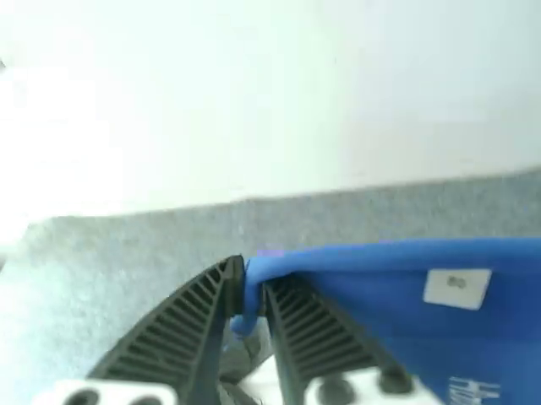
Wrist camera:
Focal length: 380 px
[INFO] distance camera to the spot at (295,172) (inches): 22.3
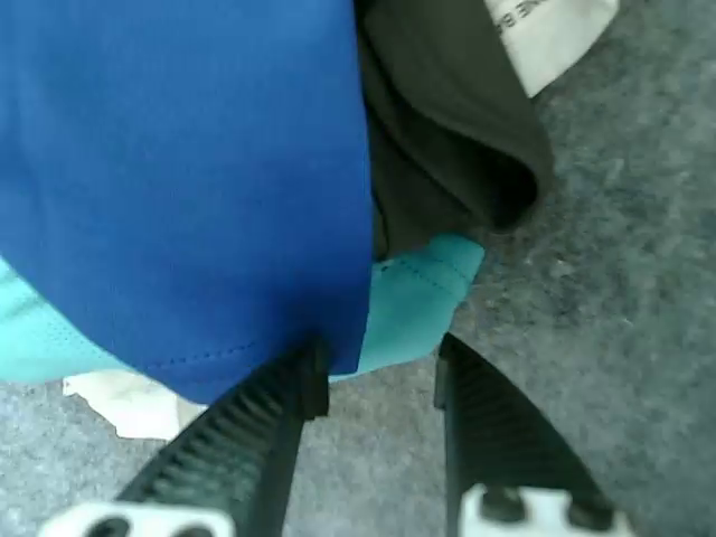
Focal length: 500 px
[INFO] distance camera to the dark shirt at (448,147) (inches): 5.2
